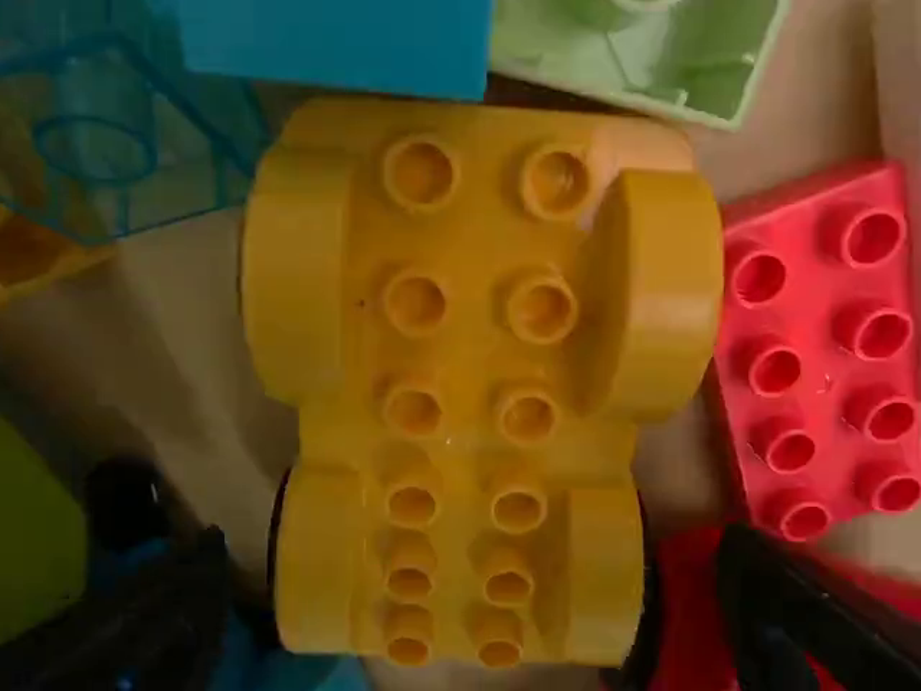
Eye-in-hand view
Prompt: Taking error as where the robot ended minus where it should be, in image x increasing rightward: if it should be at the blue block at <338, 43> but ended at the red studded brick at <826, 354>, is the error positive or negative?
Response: Positive

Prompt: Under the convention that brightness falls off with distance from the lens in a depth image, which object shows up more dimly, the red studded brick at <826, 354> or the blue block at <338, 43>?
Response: The red studded brick

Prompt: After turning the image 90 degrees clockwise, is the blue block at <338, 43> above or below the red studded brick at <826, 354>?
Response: Above

